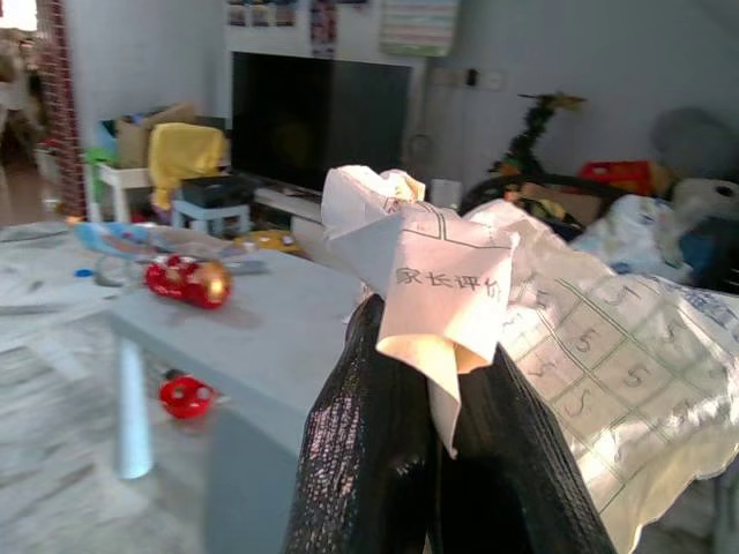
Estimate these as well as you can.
### What's the camera's distance to pixel [520, 322]? Tell me briefly.
Maybe 4.4 inches.

### how far between pixel [152, 313] and pixel [635, 349]
Answer in a sentence.
I'd say 37.9 inches.

### i need the depth for pixel [527, 338]
Tell me briefly.
4.4 inches from the camera.

### Does pixel [635, 349] fall at a range of less than 3 inches from the camera?
no

### Quick check: how far is pixel [520, 322] from pixel [546, 294]? Tell me briefly.
Just about 0.5 inches.

### Quick one: depth of pixel [152, 313]? Tell me briefly.
Around 36.8 inches.

### So is pixel [684, 353] further from the camera than 9 inches, would you say?
no

### Give me the range from the camera to pixel [546, 294]. Tell me briefly.
4.6 inches from the camera.

